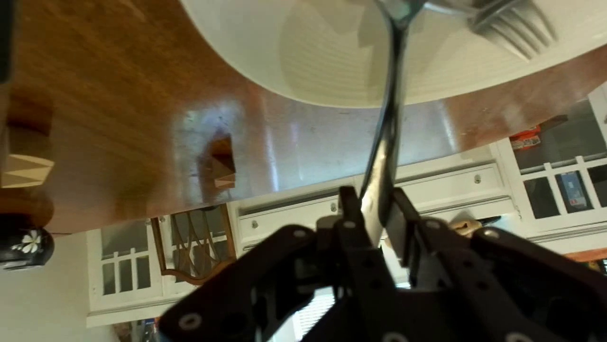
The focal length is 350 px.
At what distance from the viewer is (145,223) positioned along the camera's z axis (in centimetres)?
187.4

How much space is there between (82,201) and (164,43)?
0.34 metres

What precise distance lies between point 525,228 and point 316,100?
170.4 centimetres

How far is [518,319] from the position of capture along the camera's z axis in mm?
74

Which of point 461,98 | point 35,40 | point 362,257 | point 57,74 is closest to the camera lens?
point 362,257

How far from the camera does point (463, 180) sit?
1635 millimetres

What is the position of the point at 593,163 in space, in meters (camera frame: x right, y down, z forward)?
(1.268, -0.039, 1.540)

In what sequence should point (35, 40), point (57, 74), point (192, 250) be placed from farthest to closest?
point (192, 250)
point (57, 74)
point (35, 40)

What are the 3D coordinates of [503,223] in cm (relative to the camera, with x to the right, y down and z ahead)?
(88.9, 23.0, 157.1)

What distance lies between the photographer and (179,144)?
29.4 centimetres

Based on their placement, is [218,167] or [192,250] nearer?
[218,167]

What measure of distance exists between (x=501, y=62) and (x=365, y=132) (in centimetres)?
16.0

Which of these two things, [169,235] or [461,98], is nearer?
[461,98]

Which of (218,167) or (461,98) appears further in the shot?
(218,167)

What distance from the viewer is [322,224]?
137 mm

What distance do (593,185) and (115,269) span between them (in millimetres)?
2347

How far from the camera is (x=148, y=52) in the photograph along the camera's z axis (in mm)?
169

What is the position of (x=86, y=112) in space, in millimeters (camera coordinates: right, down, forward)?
(-135, -37, 215)

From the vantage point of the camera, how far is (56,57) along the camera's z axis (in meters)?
0.16

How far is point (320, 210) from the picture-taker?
1763mm

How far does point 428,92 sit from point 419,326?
16.1 centimetres

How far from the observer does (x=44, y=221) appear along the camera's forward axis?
48.4cm

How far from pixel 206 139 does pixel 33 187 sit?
0.630 ft
